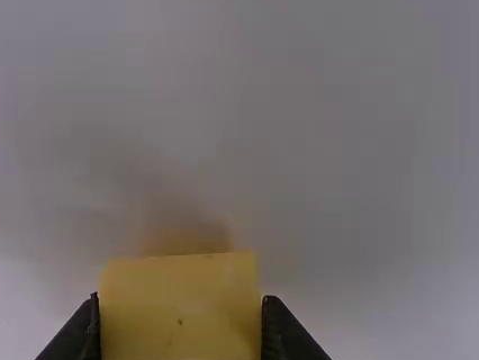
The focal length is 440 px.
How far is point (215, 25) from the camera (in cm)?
7.1
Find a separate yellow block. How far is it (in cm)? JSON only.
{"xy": [178, 314], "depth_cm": 8.7}
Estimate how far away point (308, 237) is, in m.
0.095
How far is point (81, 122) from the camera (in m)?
0.086
